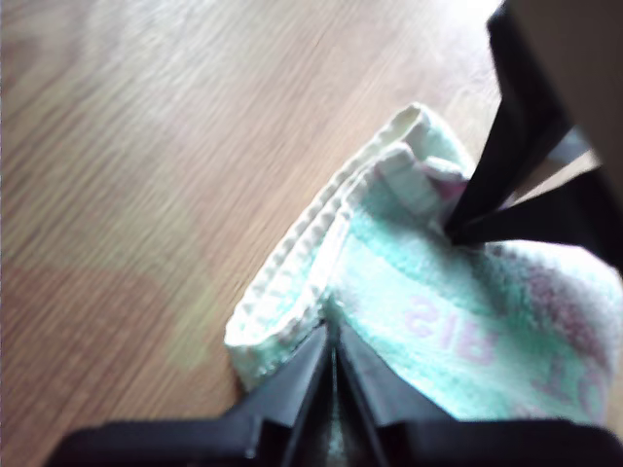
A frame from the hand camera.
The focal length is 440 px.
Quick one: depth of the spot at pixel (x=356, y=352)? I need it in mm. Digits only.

108

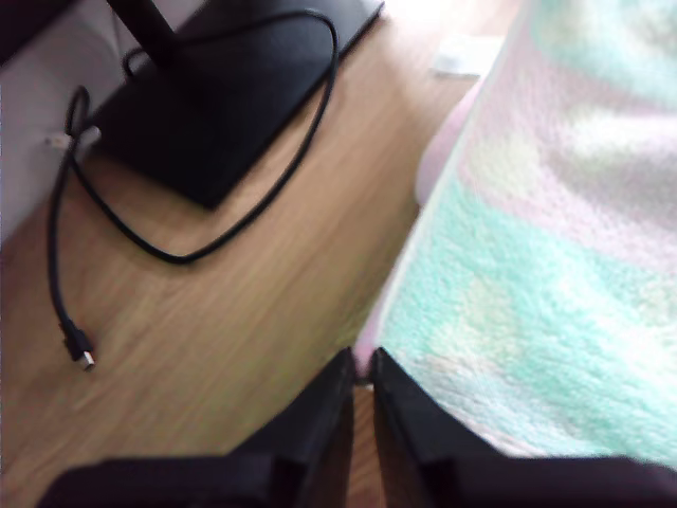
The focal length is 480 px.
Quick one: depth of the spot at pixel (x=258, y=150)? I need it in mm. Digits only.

298

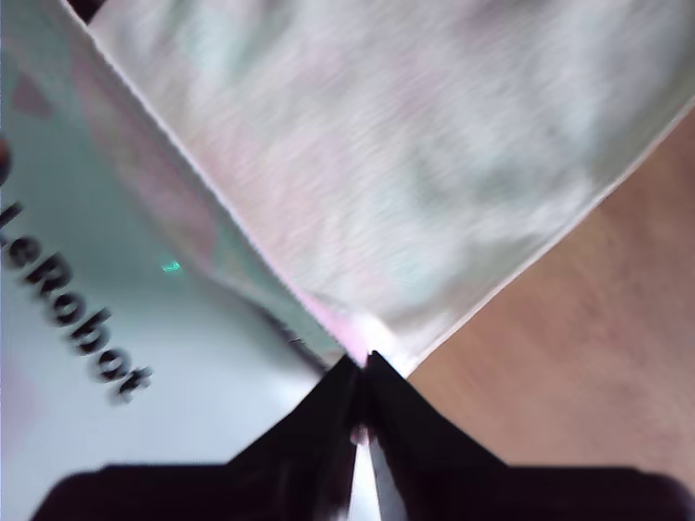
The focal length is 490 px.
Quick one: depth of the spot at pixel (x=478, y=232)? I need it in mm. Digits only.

246

